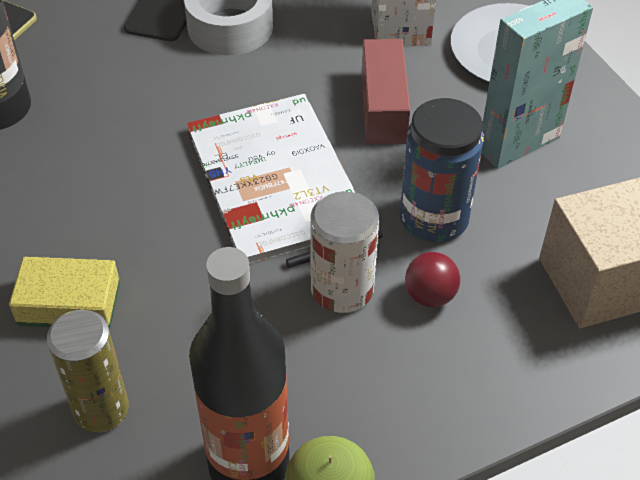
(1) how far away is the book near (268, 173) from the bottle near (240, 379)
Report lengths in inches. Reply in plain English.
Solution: Roughly 16.7 inches.
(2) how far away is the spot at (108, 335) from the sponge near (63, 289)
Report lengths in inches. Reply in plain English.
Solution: Roughly 6.5 inches.
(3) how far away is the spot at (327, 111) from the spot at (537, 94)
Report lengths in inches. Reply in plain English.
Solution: Roughly 10.2 inches.
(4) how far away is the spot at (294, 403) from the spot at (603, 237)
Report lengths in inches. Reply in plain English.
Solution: Roughly 13.4 inches.
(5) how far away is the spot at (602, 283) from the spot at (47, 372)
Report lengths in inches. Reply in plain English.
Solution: Roughly 21.7 inches.
